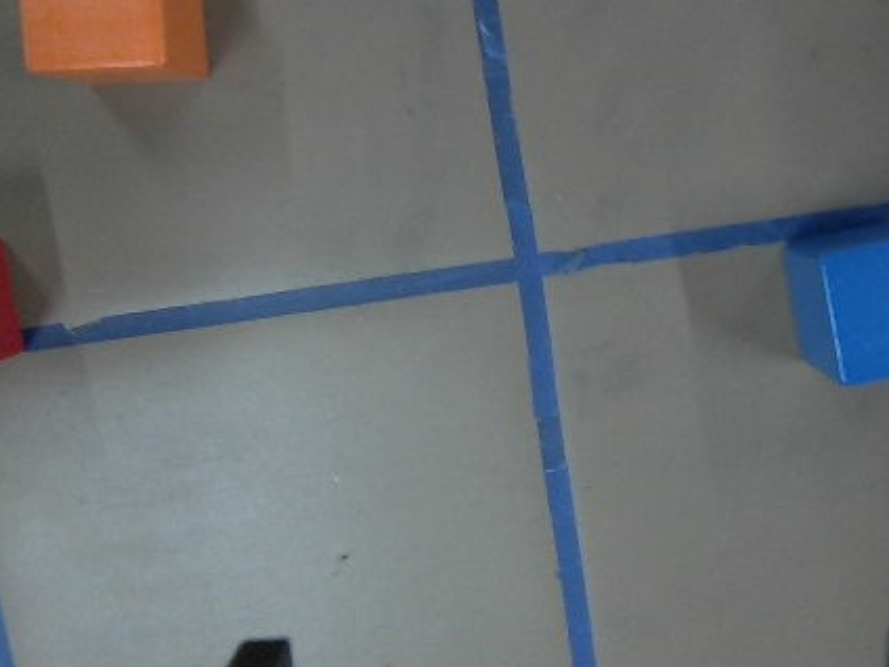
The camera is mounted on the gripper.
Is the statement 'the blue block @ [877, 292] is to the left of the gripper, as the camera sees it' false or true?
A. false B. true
A
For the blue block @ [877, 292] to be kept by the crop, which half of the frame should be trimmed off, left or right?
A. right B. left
B
